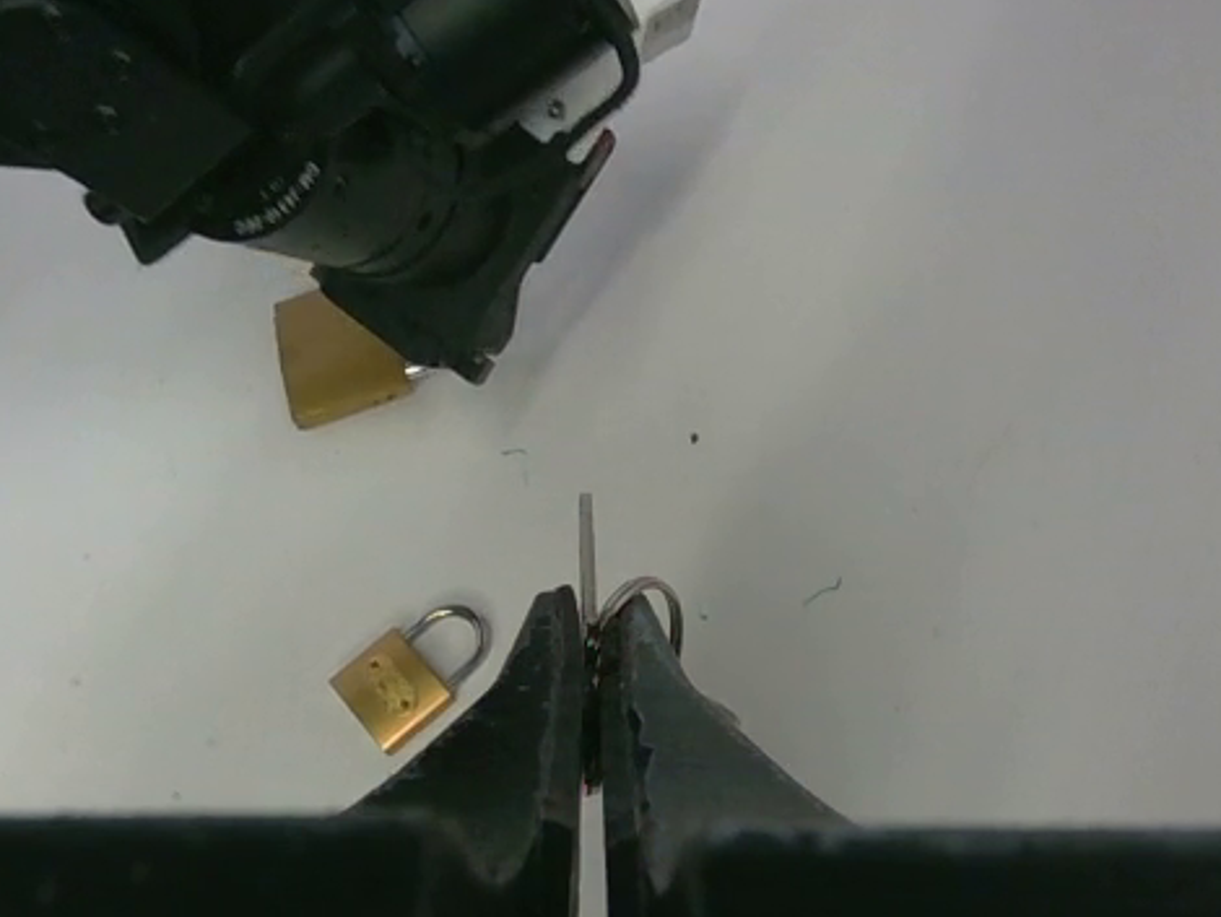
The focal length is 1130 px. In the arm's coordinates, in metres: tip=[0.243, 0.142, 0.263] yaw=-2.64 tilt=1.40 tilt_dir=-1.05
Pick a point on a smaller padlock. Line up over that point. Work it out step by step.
Smaller padlock: pixel (388, 684)
Spot straight below the gripper: (688, 912)
Error right in the image ~ -0.106 m
Error up in the image ~ 0.079 m
Image right, in the arm's axes = (cos(yaw), sin(yaw)) = (cos(-2.64), sin(-2.64)) = (-0.877, -0.481)
Image up, in the arm's axes = (-sin(yaw), cos(yaw)) = (0.481, -0.877)
Move = error right * image right + error up * image up = -0.106 * (-0.877, -0.481) + 0.079 * (0.481, -0.877) = (0.131, -0.018) m
Goal = tip + move = (0.243, 0.142) + (0.131, -0.018) = (0.374, 0.124) m
Length of the move = sqrt(0.131**2 + (-0.018)**2) = 0.132 m
Lined up before moving (within 0.02 m)? 0.132 >= 0.02, so no
